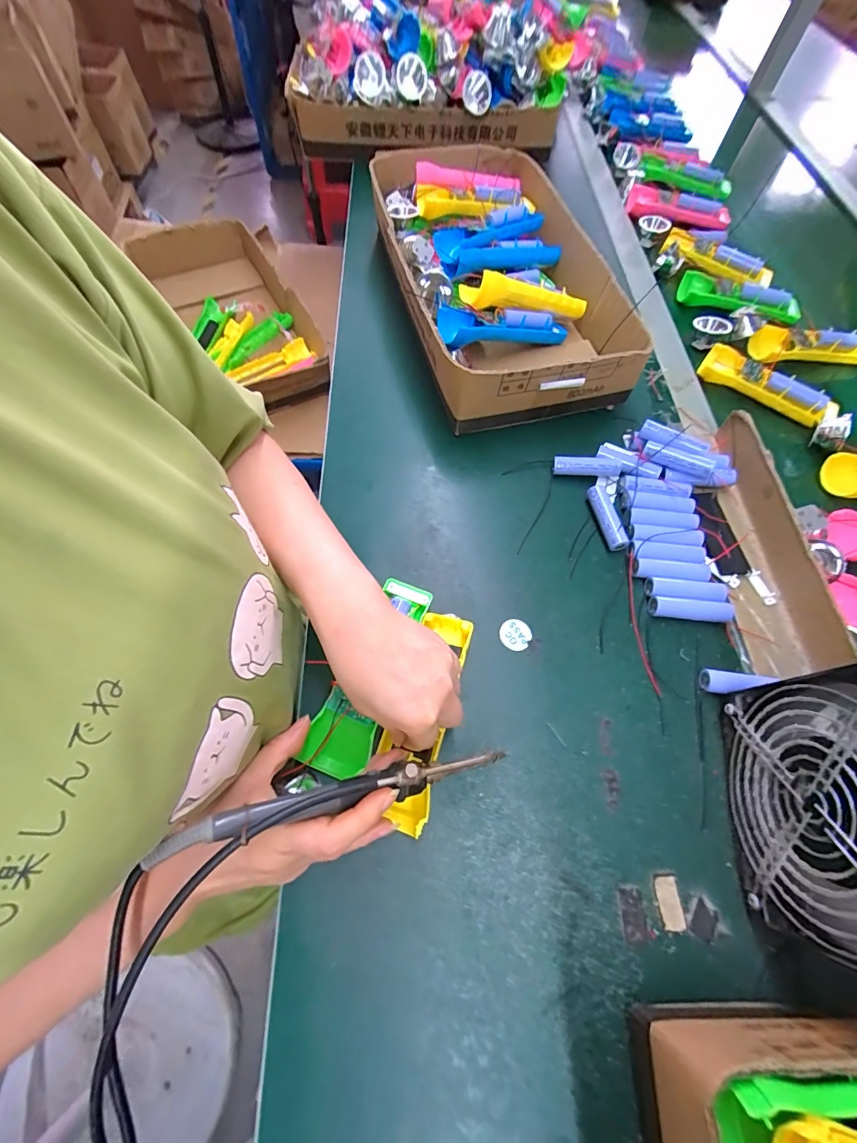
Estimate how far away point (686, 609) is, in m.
0.364
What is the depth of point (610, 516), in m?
0.398
